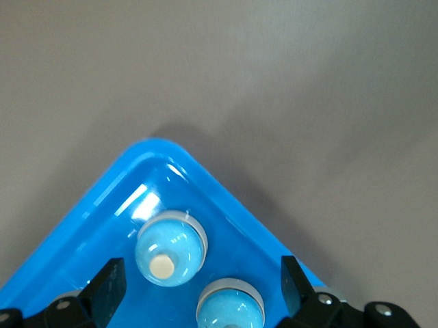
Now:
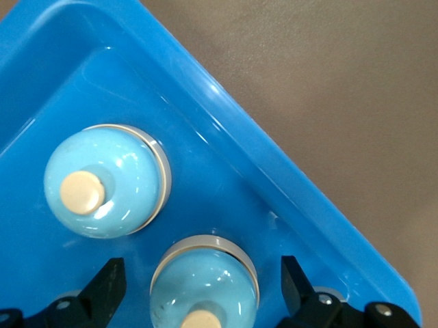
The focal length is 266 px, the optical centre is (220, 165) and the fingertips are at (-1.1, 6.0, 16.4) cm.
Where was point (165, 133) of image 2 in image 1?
[202, 214]
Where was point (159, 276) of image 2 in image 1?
[202, 307]
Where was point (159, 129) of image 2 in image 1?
[198, 211]
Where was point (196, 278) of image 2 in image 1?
[225, 309]
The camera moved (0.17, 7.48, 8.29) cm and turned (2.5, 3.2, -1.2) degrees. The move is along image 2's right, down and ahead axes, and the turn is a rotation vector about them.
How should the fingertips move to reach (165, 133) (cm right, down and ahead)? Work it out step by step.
Match in image 1: (202, 214)
Lens distortion: small
Corrected for the turn = (202, 214) rotated by (-2.5, -3.2, 1.2) degrees = (186, 226)
Shift in y = 226 − 133 = 93 px
Pixels from centre = 226 − 165 = 61 px
Depth = (focal length × move down − pixels from centre × move ahead) / shift = (266 × 7.48 − 61 × 8.29) / 93 = (1989.68 − 505.69) / 93 = 1483.99 / 93 = 16.0 cm
Right of the camera = (x − centre x) × depth / focal length = (165 − 220) × 16.0 / 266 = -3.3 cm
Down from the camera = (y − centre y) × depth / focal length = (133 − 165) × 16.0 / 266 = -1.9 cm
Offset = (right, down, depth) − fingertips = (-3.3, -1.9, 16.0) − (-1.1, 6.0, 16.4) = (-2.2, -7.9, -0.4) cm
Between the fingers? no
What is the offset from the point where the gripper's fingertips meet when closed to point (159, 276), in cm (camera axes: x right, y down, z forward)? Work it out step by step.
Match in image 1: (202, 307)
Lens distortion: small
Corrected for the turn = (202, 307) rotated by (-2.5, -3.2, 1.2) degrees = (183, 323)
Shift in y = 323 − 276 = 47 px
Pixels from centre = 323 − 165 = 158 px
Depth = (focal length × move down − pixels from centre × move ahead) / shift = (266 × 7.48 − 158 × 8.29) / 47 = (1989.68 − 1309.82) / 47 = 679.86 / 47 = 14.5 cm
Right of the camera = (x − centre x) × depth / focal length = (159 − 220) × 14.5 / 266 = -3.3 cm
Down from the camera = (y − centre y) × depth / focal length = (276 − 165) × 14.5 / 266 = 6.1 cm
Offset = (right, down, depth) − fingertips = (-3.3, 6.1, 14.5) − (-1.1, 6.0, 16.4) = (-2.2, 0.1, -1.9) cm
Between the fingers? maybe
